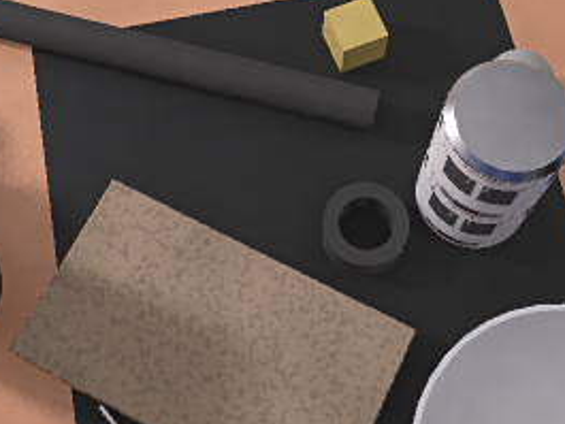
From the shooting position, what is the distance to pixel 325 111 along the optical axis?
0.603m

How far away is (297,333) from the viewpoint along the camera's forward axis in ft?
1.830

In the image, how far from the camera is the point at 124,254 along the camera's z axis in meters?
0.571

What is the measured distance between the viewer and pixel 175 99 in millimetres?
626

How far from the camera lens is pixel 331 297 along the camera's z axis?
564 millimetres

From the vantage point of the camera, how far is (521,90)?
0.495m

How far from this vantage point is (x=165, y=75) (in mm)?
614

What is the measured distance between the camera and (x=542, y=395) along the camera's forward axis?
56.5 centimetres

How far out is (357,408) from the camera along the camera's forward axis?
21.49 inches
